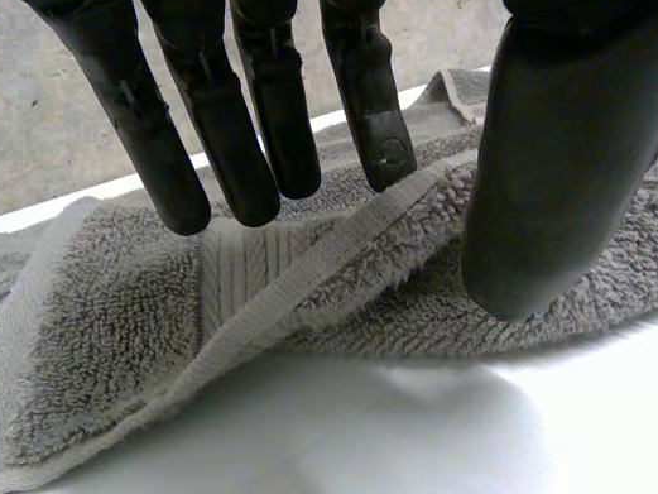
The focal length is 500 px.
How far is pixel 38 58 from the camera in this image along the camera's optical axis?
527 mm

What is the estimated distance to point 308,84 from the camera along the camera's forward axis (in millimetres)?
686

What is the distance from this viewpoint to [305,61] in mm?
675

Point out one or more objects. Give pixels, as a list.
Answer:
- raised hem (321, 259)

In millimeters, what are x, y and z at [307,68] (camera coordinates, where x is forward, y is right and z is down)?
(679, -29, -242)

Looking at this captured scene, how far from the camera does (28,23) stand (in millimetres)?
516

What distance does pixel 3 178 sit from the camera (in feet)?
1.750

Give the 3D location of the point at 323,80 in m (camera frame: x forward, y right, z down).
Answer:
(0.695, -0.006, -0.232)

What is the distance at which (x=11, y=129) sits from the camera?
52.9 cm

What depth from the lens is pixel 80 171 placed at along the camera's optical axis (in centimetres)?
56.8

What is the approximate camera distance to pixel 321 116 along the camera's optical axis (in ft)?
2.301
